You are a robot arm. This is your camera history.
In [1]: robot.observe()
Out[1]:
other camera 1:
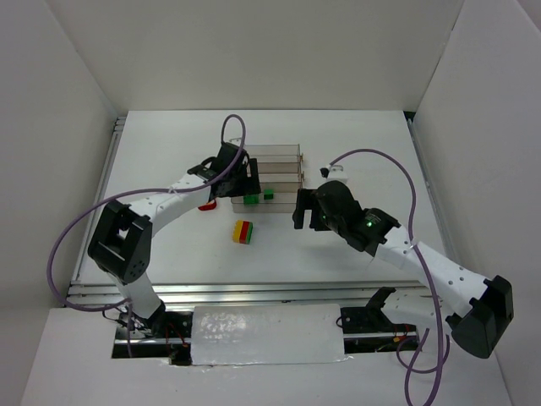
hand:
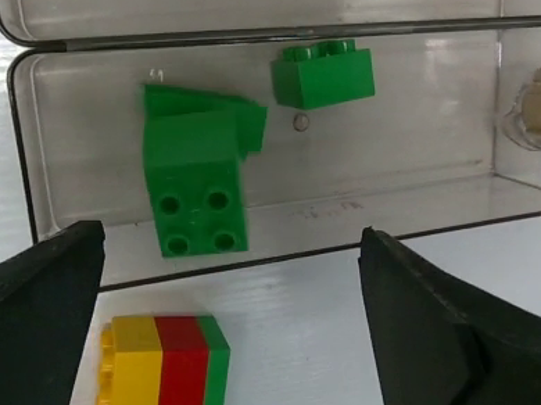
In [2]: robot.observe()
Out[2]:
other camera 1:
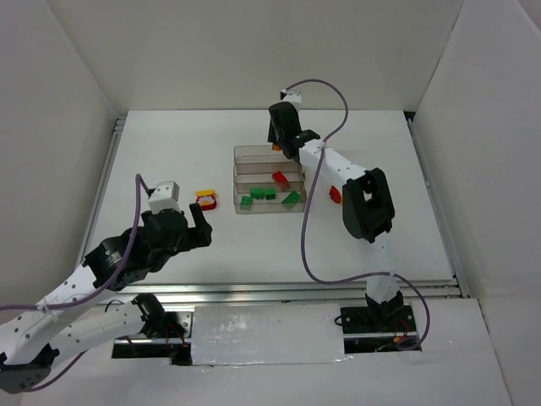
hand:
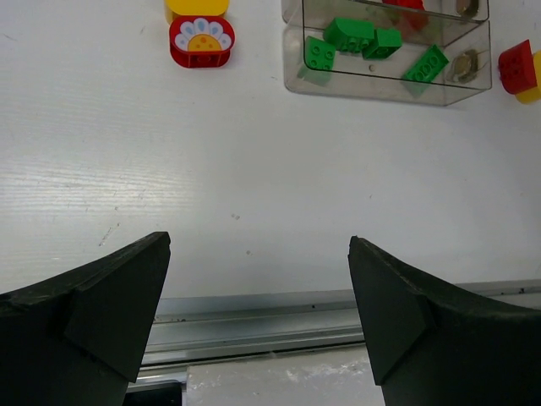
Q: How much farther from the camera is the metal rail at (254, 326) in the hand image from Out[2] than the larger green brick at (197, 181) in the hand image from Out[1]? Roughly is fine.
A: 19 cm
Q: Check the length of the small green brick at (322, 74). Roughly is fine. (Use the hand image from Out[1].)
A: 4 cm
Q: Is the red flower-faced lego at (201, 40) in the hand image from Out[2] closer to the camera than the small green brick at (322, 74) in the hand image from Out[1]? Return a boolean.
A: false
